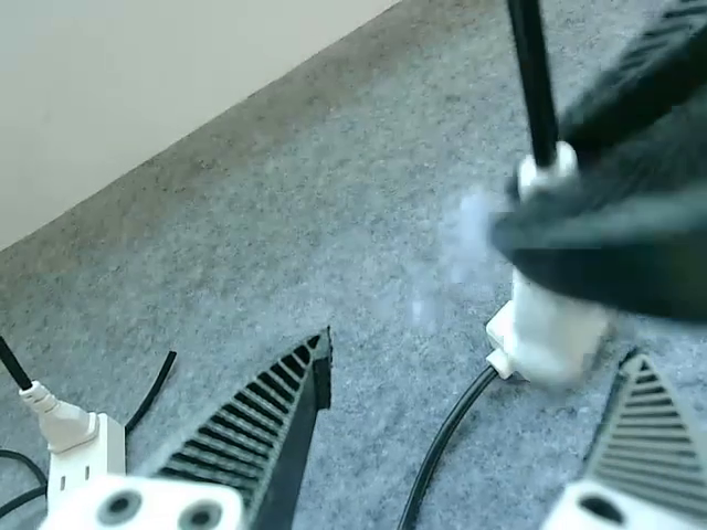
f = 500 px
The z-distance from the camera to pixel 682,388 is 188 mm.
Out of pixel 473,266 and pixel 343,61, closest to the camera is pixel 473,266.
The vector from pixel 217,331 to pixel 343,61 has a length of 260 mm.
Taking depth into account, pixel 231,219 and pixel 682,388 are 272 mm apart.
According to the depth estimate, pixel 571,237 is 71 mm from the camera.
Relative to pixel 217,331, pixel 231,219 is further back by 58 mm.
